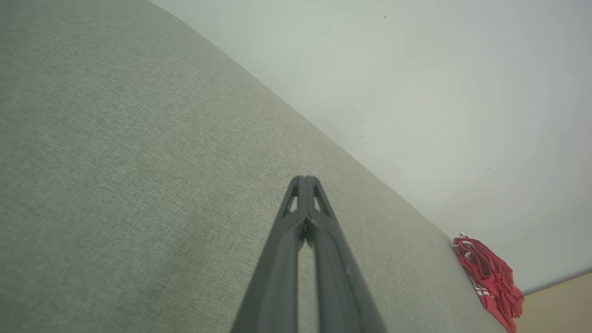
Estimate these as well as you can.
Q1. Which of the spot at pixel 235,208 and the spot at pixel 492,47 is at the greater distance from the camera?
A1. The spot at pixel 492,47.

Q2. how far away is the spot at pixel 95,86 from the camera in this shot
(Unit: mm)
A2. 186 mm.

Q3. From the viewpoint of this shot, is the spot at pixel 379,222 under 200 mm away?
A3. No.

Q4. Tell me how far into the scene the spot at pixel 397,268 sits, measured from the camera. (Unit: mm)
A4. 310 mm.

Q5. Checking: how far is the spot at pixel 379,222 from the spot at pixel 397,268 in mm?
A5. 71 mm.

Q6. Compared to the spot at pixel 122,146, how much farther from the lens is the spot at pixel 485,224 in mm?
A6. 660 mm.

